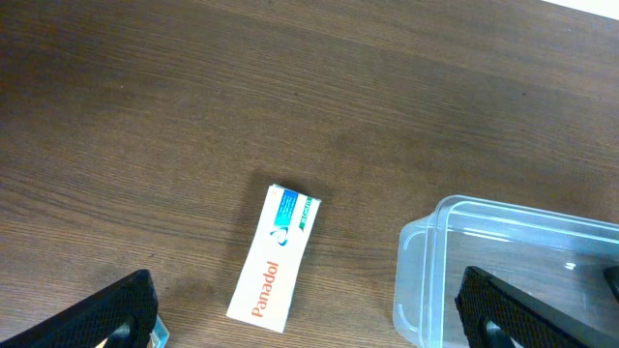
- Should you shift left or right to be lined up with the container seen at 546,250?
= right
- Distance the end effector must still advance to draw even with the container seen at 546,250 in m? Digits only.
= 0.208
